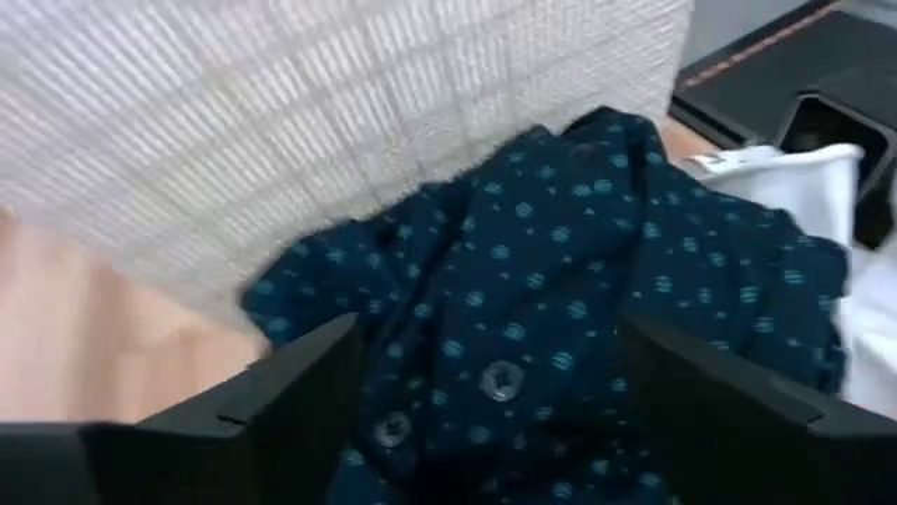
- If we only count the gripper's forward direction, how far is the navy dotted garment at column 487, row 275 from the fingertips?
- It's 0.021 meters.
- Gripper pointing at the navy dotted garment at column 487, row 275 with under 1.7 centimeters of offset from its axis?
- Yes.
